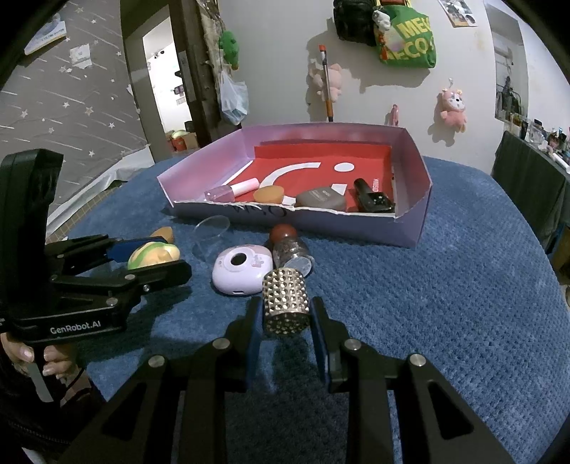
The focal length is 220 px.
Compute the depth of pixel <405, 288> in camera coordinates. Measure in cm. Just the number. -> 15.4
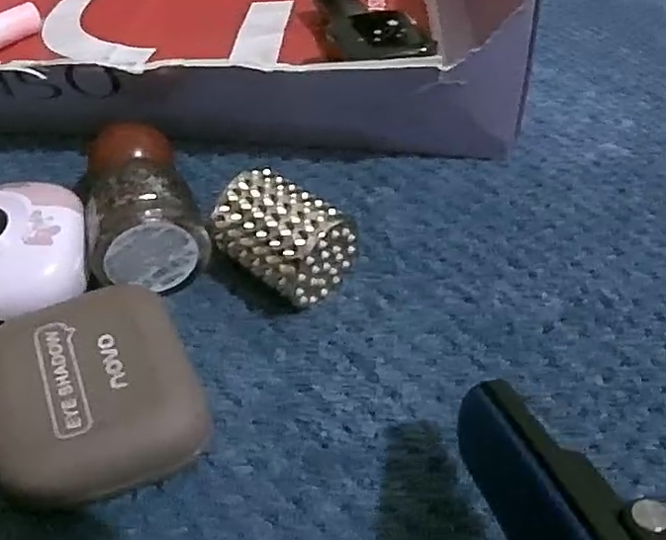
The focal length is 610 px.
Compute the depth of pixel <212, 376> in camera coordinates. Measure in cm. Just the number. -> 14.1
